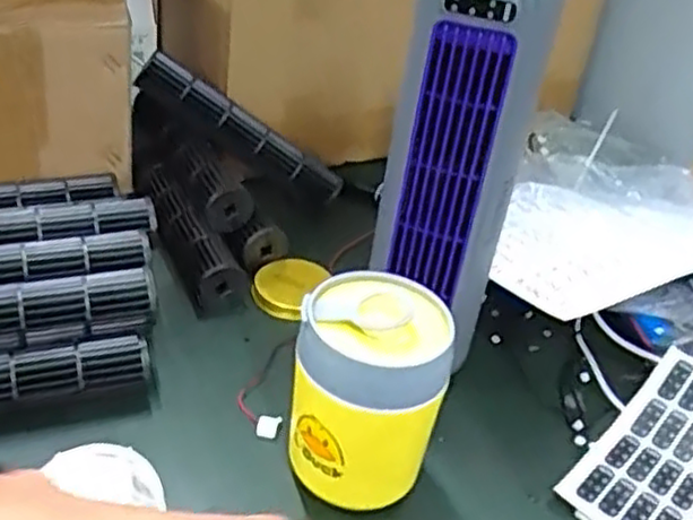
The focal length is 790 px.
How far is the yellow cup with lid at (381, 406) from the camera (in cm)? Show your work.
Edge pixels: (381, 271), (361, 512)
Actual size ~ 15.2 cm
Apparent size = sqrt((381 - 361)**2 + (512 - 271)**2) = 242 px
Distance = focal length * actual size / apparent size = 790 * 15.2 / 242 = 49.6 cm
